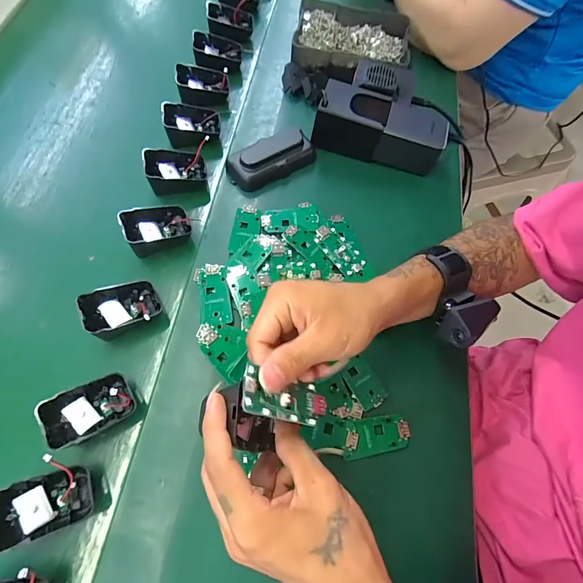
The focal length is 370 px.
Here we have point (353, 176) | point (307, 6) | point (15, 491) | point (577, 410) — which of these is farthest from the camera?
point (307, 6)

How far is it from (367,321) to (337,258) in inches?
5.65

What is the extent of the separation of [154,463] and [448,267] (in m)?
0.305

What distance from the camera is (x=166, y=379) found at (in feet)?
1.121

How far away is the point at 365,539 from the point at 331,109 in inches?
16.35

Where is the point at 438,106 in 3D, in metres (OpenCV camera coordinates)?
(0.198, -0.248, 0.493)

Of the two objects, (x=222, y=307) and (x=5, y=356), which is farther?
(x=5, y=356)

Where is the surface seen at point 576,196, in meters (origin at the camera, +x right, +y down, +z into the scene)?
(0.245, -0.082, 0.317)

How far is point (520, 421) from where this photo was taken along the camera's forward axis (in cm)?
39.8

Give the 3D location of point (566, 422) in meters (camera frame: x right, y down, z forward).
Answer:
(0.266, 0.127, 0.355)

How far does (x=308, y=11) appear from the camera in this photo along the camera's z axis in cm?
53.7

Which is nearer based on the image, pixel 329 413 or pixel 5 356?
pixel 329 413

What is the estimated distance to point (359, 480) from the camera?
31.7cm

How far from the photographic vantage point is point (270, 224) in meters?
0.415

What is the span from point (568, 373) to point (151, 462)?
15.57 inches

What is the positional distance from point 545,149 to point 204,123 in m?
0.807

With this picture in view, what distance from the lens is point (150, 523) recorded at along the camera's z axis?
0.982ft

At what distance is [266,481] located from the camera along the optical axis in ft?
0.854

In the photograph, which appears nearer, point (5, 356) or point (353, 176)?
point (353, 176)

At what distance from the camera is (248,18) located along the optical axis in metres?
0.572

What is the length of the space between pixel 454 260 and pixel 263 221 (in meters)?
0.204

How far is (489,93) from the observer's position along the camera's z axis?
2.138ft

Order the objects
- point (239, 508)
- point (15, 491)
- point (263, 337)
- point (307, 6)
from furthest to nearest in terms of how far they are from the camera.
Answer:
point (307, 6) → point (15, 491) → point (263, 337) → point (239, 508)
